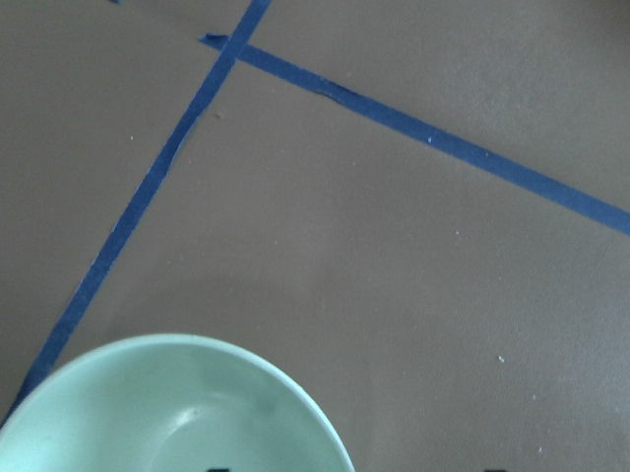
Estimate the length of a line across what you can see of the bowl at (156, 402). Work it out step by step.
Physical size ~ 11.5 cm
Opposite edges: (23, 403), (314, 403)
Size in pixels = 314 - 23 = 291 px
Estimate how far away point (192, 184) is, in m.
0.224
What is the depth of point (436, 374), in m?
0.201
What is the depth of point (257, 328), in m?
0.210
